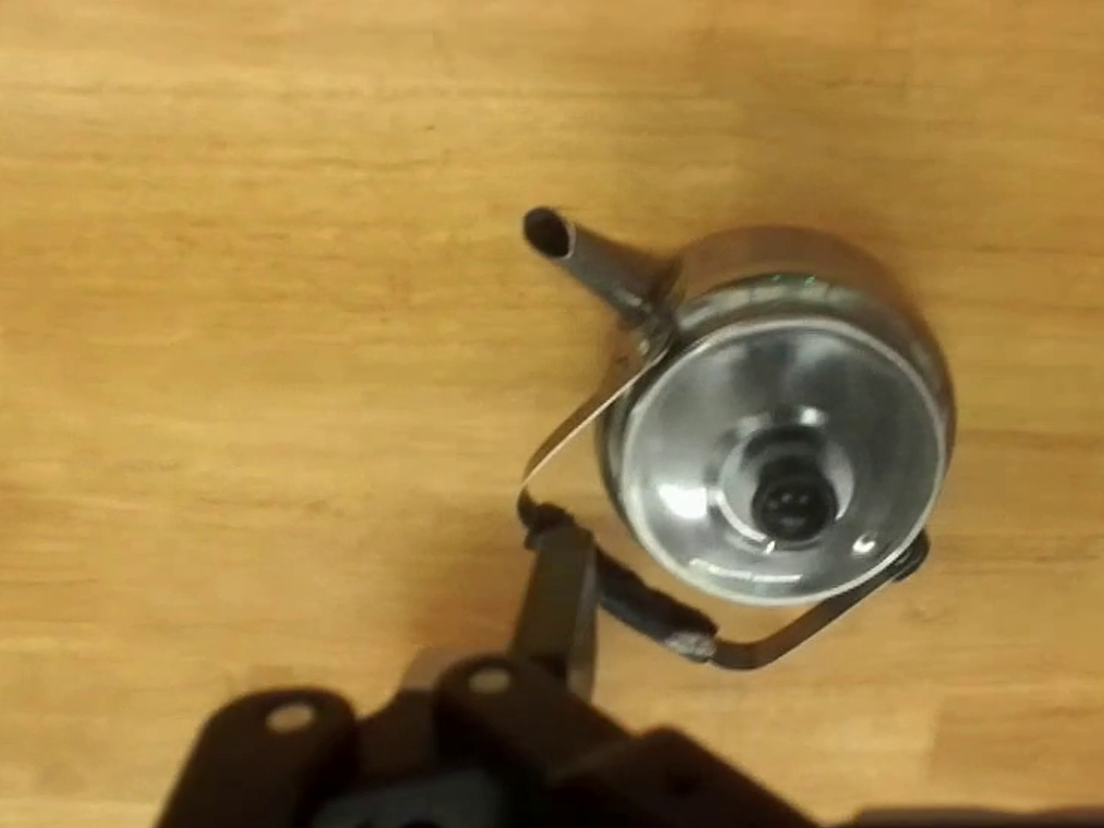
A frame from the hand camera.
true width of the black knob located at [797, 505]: 0.9 inches.
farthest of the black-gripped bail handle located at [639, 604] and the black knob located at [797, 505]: The black-gripped bail handle.
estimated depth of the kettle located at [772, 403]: 12.2 inches.
